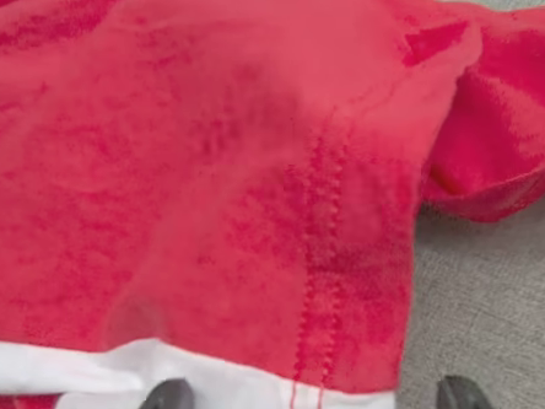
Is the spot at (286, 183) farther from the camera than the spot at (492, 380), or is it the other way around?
the spot at (492, 380)
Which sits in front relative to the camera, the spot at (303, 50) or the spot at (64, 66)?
The spot at (303, 50), I think.
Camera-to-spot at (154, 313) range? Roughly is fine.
I'd say 11 centimetres.
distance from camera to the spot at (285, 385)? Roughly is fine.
That's 9 centimetres.
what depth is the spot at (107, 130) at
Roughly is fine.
It's 15 centimetres away.
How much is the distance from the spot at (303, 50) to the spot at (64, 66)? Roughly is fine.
I get 7 centimetres.
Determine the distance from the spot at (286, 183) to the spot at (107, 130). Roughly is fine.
Estimated: 6 centimetres.
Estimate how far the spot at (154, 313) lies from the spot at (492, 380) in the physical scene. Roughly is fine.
7 centimetres or so.
